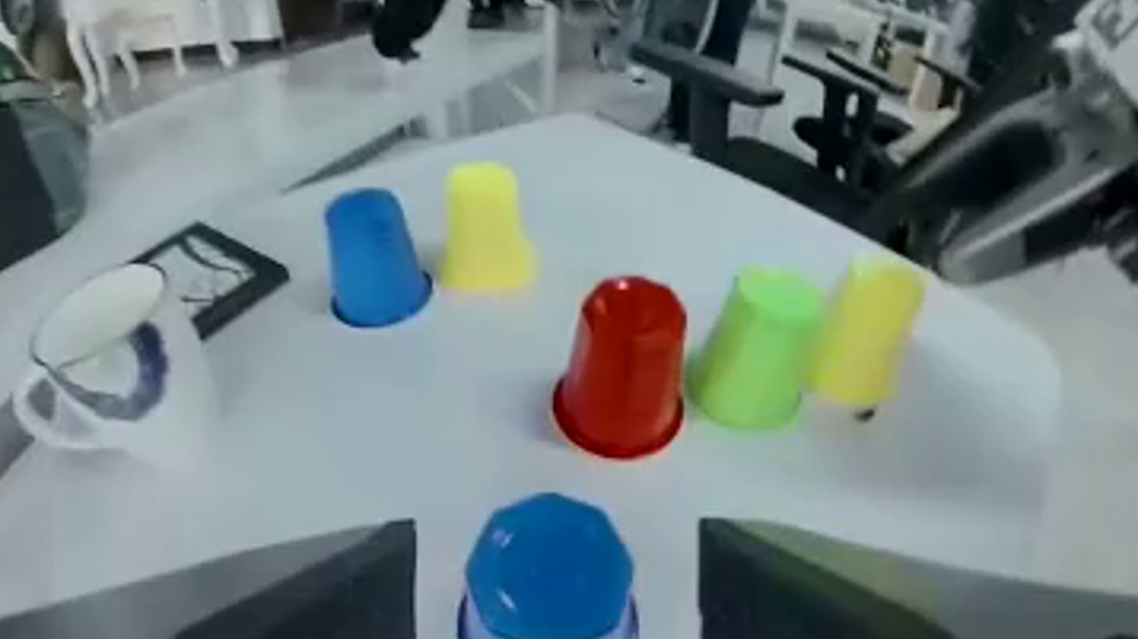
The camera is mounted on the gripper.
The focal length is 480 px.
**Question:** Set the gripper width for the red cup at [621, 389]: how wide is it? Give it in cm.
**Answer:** 5.3 centimeters.

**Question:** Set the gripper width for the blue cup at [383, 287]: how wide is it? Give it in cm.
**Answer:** 5.3 centimeters.

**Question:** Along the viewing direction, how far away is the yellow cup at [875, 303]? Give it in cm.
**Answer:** 24.1 centimeters.

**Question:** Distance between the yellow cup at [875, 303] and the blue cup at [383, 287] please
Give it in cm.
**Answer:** 29.9 centimeters.

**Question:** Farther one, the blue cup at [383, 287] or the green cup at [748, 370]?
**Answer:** The blue cup.

